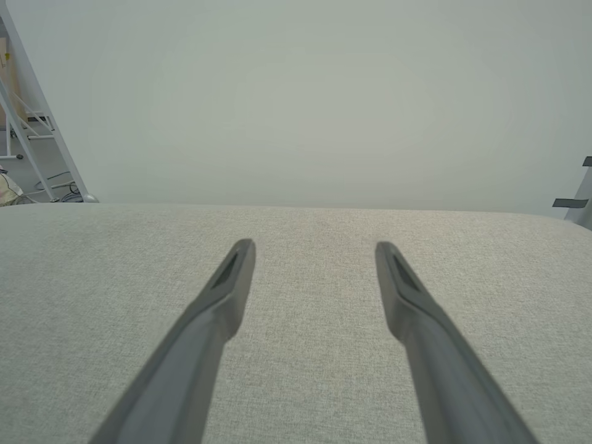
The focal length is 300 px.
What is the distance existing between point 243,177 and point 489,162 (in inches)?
20.62

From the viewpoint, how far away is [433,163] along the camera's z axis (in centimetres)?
61.0

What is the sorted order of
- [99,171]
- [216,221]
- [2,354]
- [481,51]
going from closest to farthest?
[2,354] < [216,221] < [481,51] < [99,171]

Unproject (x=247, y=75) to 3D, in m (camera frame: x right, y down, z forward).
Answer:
(-0.093, -0.283, 0.583)

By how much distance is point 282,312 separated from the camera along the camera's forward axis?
0.29m

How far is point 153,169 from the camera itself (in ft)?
2.45

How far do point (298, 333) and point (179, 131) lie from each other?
0.57m

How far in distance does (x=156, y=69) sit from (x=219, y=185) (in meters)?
0.27

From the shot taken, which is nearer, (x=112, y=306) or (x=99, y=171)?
(x=112, y=306)

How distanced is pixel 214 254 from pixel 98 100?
55.4cm

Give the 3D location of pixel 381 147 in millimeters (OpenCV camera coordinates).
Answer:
(175, -153, 610)

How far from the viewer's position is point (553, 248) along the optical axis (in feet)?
1.20

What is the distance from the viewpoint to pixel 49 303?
0.32 metres

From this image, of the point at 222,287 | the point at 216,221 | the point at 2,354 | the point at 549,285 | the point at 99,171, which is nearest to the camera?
the point at 222,287

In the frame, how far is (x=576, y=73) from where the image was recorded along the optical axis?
1.572 ft

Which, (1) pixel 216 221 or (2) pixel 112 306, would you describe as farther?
(1) pixel 216 221

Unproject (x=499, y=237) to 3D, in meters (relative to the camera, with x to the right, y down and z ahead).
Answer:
(0.269, 0.020, 0.388)

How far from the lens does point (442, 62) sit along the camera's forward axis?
511 mm

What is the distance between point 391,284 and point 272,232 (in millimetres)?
329

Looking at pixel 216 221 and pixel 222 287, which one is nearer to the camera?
pixel 222 287

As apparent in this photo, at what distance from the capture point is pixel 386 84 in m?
0.55

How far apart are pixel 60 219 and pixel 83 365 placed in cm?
32.6

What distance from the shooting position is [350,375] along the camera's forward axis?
234 mm
